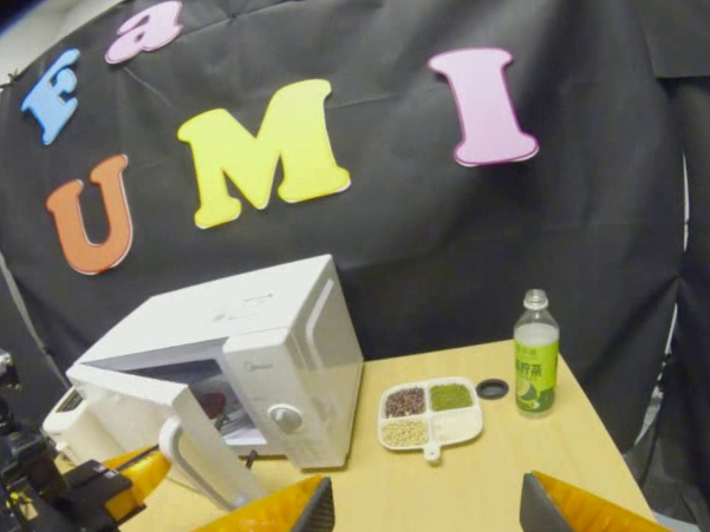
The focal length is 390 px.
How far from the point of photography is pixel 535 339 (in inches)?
16.97

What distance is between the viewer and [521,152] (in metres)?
0.69

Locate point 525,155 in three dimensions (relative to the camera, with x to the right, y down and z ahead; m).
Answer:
(0.328, -0.272, 0.686)

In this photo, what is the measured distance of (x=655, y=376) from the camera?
75.8 cm

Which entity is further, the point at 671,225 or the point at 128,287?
the point at 128,287

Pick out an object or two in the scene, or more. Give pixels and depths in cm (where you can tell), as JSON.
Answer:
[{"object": "door", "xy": [173, 434]}, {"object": "bottle", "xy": [535, 358], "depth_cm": 43.2}, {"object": "microwave", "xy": [255, 358], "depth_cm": 40.8}, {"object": "small dark round lid", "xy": [493, 388], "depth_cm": 56.0}, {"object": "dish", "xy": [430, 415], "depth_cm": 52.4}]

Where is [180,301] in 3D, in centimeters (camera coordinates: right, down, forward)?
(-33.0, 6.0, 65.7)

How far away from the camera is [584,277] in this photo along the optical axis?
727 mm

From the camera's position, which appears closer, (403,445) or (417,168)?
(403,445)

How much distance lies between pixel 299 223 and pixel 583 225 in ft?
1.98

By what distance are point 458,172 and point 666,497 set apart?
1.19 metres

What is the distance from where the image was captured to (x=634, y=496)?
25.9cm

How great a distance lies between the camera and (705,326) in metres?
0.57

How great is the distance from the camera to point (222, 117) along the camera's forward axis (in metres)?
0.76

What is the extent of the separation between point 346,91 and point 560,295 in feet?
2.24

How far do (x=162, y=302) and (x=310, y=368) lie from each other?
16.58 inches

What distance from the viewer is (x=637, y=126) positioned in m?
0.60

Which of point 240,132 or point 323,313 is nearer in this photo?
point 323,313
